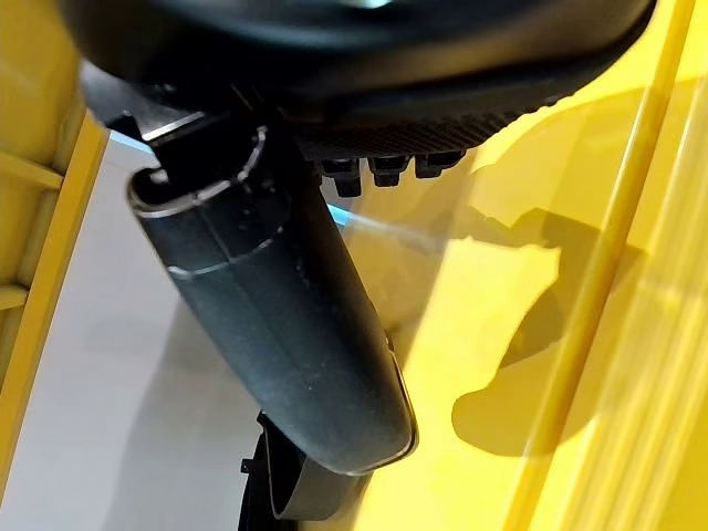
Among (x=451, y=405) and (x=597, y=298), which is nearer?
(x=597, y=298)

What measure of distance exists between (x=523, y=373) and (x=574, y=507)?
0.04 meters

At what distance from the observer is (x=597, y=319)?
9.7cm

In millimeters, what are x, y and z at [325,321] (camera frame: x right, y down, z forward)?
(-5, 8, 60)

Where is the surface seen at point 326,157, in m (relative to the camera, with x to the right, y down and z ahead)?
(-0.005, -0.024, 0.068)

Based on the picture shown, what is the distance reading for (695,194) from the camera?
0.08 meters

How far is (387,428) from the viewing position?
0.08 meters

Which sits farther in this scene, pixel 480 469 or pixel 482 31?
pixel 480 469

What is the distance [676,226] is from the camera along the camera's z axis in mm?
86

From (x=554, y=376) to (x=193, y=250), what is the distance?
101 millimetres

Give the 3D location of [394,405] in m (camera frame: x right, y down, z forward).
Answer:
(0.010, 0.030, 0.079)

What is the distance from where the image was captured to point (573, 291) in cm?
10.0

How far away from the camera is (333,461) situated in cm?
8.0

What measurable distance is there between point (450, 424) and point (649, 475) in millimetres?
57

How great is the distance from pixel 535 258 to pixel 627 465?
0.06 m

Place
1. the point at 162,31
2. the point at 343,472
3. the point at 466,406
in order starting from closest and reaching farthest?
the point at 162,31
the point at 343,472
the point at 466,406

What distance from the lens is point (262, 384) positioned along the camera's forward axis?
0.06 m

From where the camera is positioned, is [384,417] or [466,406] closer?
[384,417]

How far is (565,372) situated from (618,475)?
0.03m

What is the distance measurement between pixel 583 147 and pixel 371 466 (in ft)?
0.38

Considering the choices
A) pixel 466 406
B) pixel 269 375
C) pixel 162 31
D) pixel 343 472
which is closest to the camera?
pixel 162 31

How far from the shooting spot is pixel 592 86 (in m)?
0.11

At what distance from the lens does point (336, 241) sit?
0.202 feet
